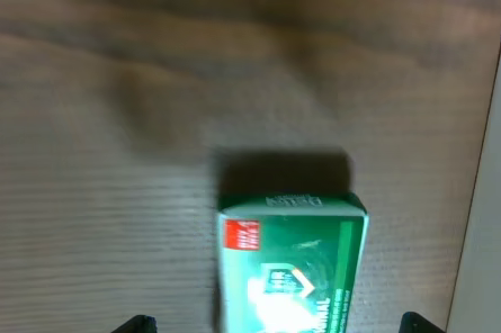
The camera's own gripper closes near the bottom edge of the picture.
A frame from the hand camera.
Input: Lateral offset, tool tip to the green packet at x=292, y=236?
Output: Measured left/right from the fingertips, the green packet sits 0.4 inches to the right.
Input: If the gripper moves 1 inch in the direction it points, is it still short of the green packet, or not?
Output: Yes
